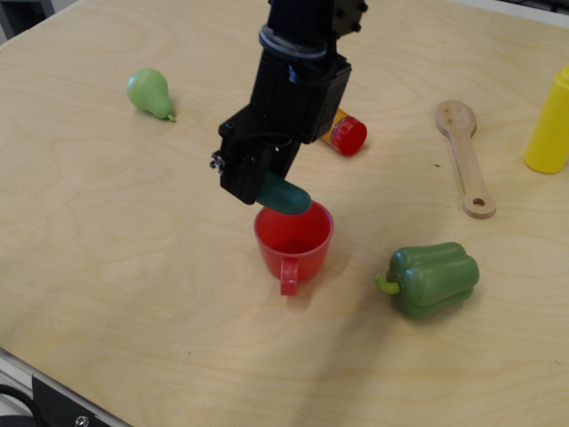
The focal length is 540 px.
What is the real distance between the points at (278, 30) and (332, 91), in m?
0.045
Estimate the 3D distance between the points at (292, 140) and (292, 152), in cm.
0.8
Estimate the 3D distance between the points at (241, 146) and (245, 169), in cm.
1.6
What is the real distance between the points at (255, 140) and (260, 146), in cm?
0.6
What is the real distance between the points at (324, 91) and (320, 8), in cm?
4.3
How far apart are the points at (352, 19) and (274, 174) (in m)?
0.125
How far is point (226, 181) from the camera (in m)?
0.362
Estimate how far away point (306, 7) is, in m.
0.285
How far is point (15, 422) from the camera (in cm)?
25.6
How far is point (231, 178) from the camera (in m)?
0.360
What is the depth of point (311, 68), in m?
0.296
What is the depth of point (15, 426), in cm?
25.4
